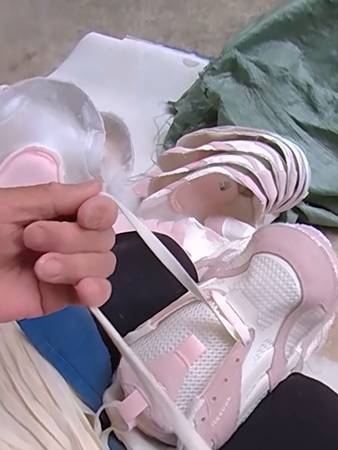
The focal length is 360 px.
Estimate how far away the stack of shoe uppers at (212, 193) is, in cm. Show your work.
Opposite edges: (152, 230), (284, 138)
Physical size ~ 29.7 cm
Size in pixels = sqrt((284 - 152)**2 + (230 - 138)**2) = 161 px
Distance = focal length * physical size / size in pixels = 360 * 29.7 / 161 = 66.4 cm
